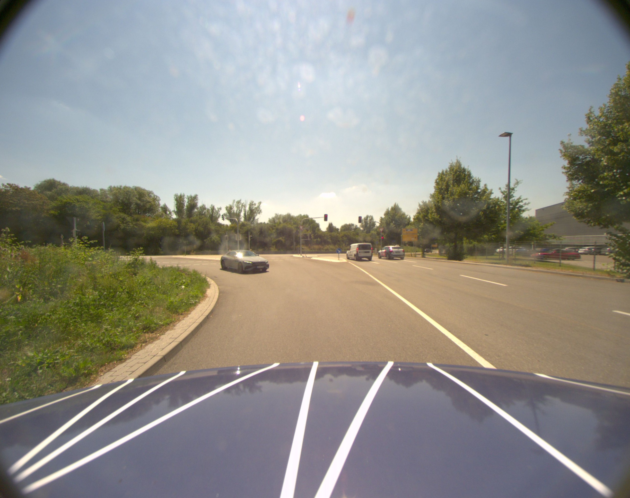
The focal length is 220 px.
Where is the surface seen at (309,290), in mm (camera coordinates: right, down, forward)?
(-270, 1574, 9031)

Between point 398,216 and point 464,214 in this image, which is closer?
point 464,214

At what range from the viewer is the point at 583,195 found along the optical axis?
8.74 m

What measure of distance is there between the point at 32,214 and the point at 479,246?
6930 centimetres

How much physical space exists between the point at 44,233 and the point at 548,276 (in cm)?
5828

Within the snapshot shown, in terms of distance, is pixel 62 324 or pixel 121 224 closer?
pixel 62 324

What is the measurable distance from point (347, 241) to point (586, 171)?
6772cm

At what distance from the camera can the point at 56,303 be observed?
5.49 meters

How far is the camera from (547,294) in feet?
21.6

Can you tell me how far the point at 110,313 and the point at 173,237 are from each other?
46616 mm

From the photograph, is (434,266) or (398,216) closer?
(434,266)

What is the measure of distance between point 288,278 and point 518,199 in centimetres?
3219

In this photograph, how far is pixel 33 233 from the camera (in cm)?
3325

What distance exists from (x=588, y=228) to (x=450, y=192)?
39.9 feet

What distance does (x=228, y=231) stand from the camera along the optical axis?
50980 mm

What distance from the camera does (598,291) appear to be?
6.74m

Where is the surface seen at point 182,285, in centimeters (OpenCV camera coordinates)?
(-550, 140, 908)

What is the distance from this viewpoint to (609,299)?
579 centimetres

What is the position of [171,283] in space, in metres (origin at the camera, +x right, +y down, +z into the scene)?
(-6.17, 1.38, 9.44)

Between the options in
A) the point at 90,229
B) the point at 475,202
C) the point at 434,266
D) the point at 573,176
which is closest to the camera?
the point at 573,176

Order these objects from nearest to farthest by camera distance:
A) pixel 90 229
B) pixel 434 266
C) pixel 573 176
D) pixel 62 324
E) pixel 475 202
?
pixel 62 324
pixel 573 176
pixel 434 266
pixel 475 202
pixel 90 229

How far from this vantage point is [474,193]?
21.5 metres

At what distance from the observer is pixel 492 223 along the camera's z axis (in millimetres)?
21199
